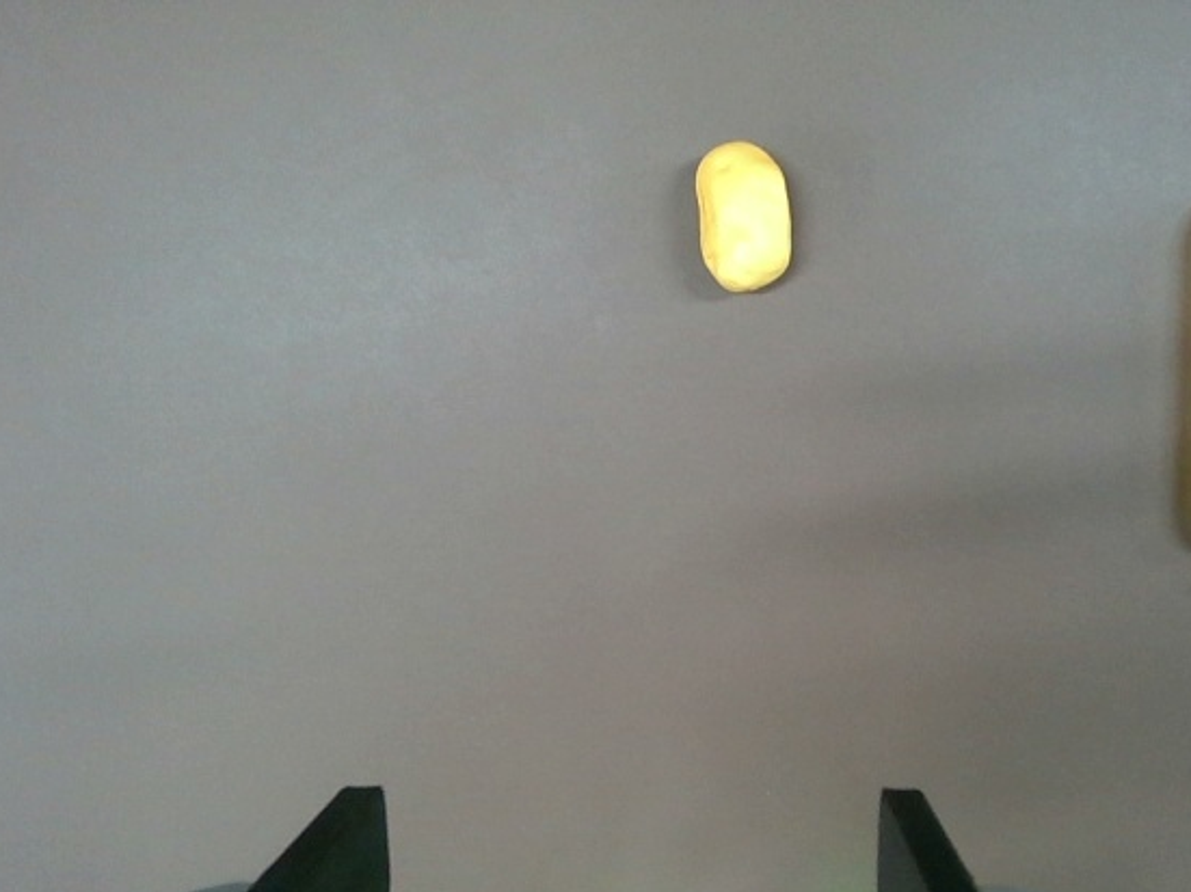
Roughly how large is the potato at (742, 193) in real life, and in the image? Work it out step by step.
Real size ≈ 9.6 cm
Endpoints: (739, 140), (750, 293)
Size in the image = √((750 − 739)² + (293 − 140)²) = 153 px
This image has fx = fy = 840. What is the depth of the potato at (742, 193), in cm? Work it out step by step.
Depth = focal length × real size / size in the image = 840 × 9.6 / 153 = 52.7 cm
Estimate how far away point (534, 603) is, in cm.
64.5
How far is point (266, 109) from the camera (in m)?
0.560
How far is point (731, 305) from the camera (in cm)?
59.0
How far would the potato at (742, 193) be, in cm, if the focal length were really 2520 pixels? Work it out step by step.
Depth = focal length × real size / size in the image = 2520 × 9.6 / 153 = 158.1 cm
